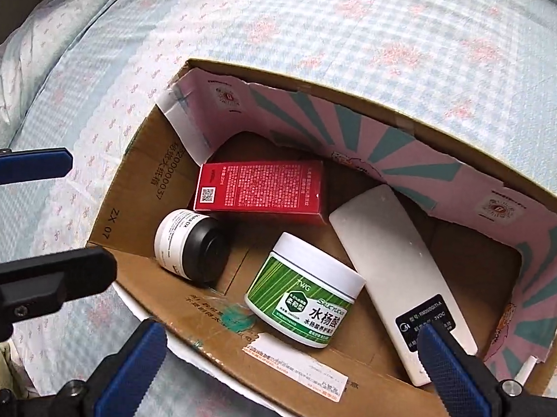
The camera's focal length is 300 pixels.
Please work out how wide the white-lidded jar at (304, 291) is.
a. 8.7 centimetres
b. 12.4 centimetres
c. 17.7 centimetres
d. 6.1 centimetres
d

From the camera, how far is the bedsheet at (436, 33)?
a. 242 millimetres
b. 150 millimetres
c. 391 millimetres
a

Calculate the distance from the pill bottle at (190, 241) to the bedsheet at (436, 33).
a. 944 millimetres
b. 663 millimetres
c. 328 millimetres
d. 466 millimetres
c

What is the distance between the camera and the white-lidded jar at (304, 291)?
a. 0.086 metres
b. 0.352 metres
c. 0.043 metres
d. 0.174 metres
d

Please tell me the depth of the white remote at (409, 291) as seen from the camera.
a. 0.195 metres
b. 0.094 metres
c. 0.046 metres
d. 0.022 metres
a

